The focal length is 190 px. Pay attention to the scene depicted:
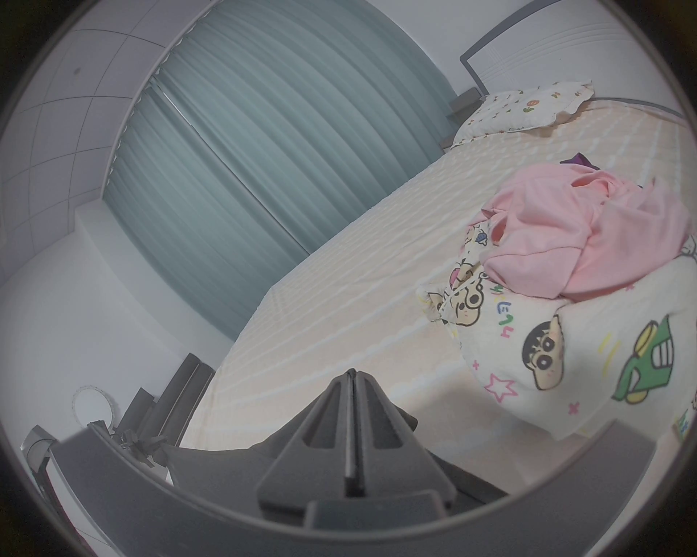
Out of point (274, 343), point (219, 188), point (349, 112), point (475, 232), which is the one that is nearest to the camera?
point (475, 232)

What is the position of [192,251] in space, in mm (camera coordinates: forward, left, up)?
(1553, 1572, 273)

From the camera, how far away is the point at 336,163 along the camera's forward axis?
1.209 m

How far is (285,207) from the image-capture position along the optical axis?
4.458 ft

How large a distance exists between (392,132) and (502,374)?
149.5 cm

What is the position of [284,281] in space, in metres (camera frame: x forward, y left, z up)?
(1.167, 0.406, -0.019)

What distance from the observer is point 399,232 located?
1.667 ft

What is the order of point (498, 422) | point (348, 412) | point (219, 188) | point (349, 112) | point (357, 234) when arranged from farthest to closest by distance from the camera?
point (219, 188)
point (349, 112)
point (357, 234)
point (498, 422)
point (348, 412)

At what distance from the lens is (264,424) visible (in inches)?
10.86

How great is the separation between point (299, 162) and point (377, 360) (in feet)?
4.588

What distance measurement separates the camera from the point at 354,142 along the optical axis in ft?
3.732

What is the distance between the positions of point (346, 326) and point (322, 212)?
1.198m

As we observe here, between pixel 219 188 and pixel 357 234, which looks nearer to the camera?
pixel 357 234

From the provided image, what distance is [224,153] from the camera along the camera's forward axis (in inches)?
44.52

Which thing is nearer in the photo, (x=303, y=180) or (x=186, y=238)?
(x=303, y=180)

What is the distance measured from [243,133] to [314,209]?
2.677ft

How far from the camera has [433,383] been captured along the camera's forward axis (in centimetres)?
17.1

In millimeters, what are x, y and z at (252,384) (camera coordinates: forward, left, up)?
(420, 251, -277)

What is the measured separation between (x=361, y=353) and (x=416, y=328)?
9.2 cm

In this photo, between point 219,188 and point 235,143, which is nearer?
point 235,143

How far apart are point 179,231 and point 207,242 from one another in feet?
1.178

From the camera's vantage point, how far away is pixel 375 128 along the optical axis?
1.086 m

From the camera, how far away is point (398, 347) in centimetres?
23.9
